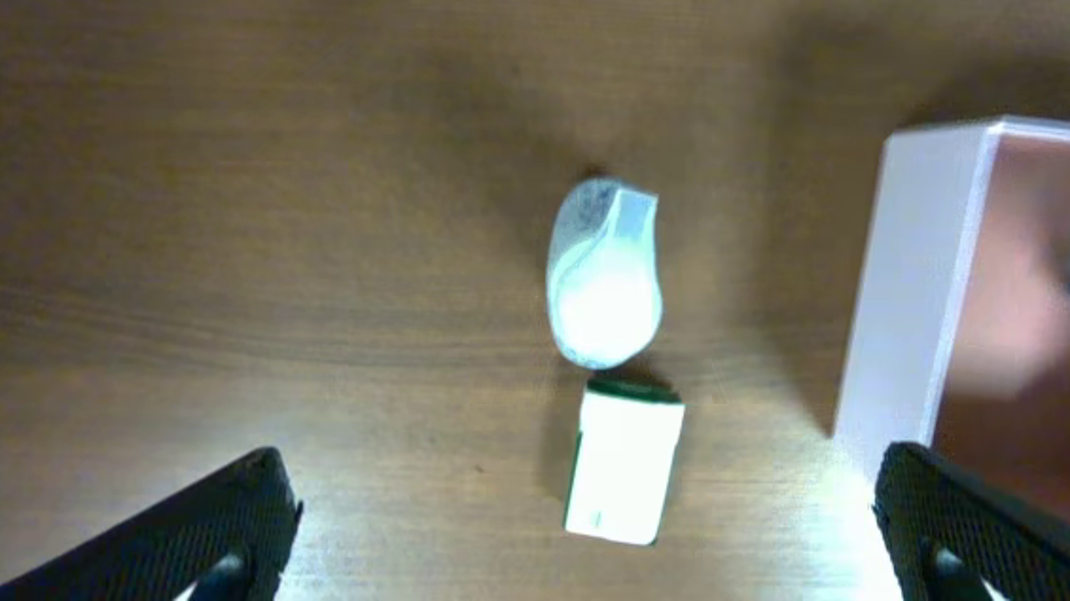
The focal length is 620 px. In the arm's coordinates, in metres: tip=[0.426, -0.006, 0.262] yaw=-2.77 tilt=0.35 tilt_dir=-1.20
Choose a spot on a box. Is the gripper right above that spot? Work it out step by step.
Box: at (1042, 391)
Spot straight below the gripper: (591, 270)
Offset right in the image ≈ 0.279 m
Offset up in the image ≈ -0.071 m
Image right, in the arm's axes = (cos(yaw), sin(yaw)) = (cos(-2.77), sin(-2.77)) = (-0.932, -0.363)
Image up, in the arm's axes = (-sin(yaw), cos(yaw)) = (0.363, -0.932)
Move = offset right × image right + offset up × image up = 0.279 × (-0.932, -0.363) + (-0.071) × (0.363, -0.932) = (-0.286, -0.035) m
New position = tip + move = (0.426, -0.006) + (-0.286, -0.035) = (0.140, -0.041) m
Distance to move = √((-0.286)² + (-0.035)²) = 0.288 m
Lined up (within 0.02 m)? 0.288 ≥ 0.02, so no
